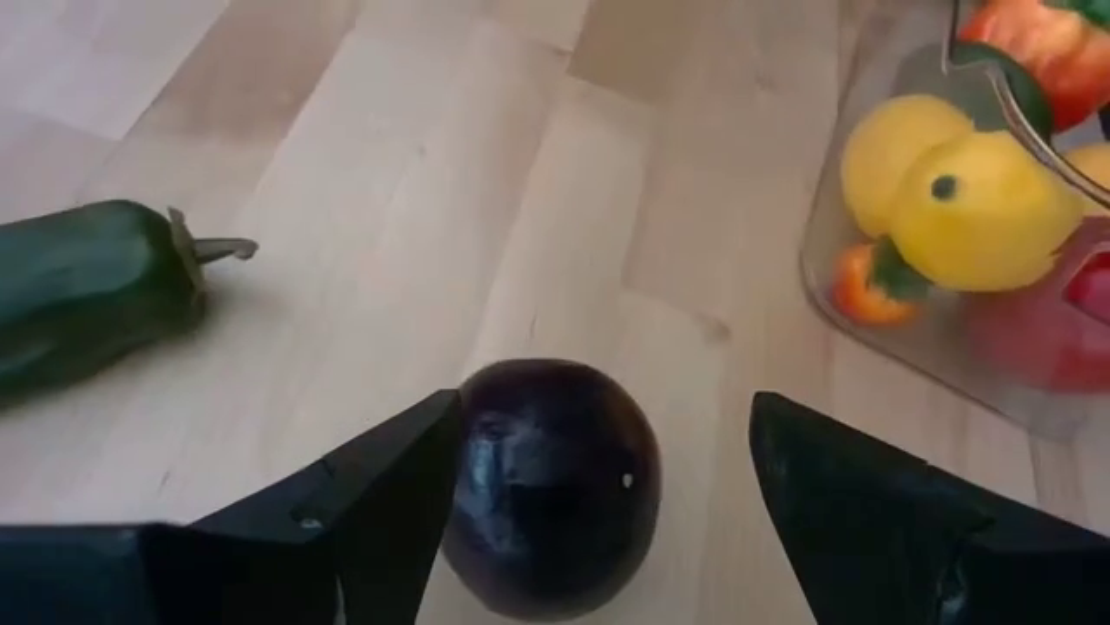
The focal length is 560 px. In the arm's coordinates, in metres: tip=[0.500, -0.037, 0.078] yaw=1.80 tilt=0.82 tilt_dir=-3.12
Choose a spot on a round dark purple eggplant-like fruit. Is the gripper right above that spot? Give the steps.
Round dark purple eggplant-like fruit: at (554, 478)
Going straight down, the gripper lands at: (579, 447)
Gap right in the image ≈ -0.007 m
Gap up in the image ≈ -0.007 m
Image right, in the arm's axes = (cos(yaw), sin(yaw)) = (cos(1.80), sin(1.80)) = (-0.227, 0.974)
Image up, in the arm's axes = (-sin(yaw), cos(yaw)) = (-0.974, -0.227)
Move = gap right × image right + gap up × image up = -0.007 × (-0.227, 0.974) + (-0.007) × (-0.974, -0.227) = (0.008, -0.005) m
Target = tip + move = (0.500, -0.037) + (0.008, -0.005) = (0.508, -0.042) m
Length of the move = √(0.008² + (-0.005)²) = 0.009 m
Lined up (within 0.02 m)? 0.009 < 0.02, so yes
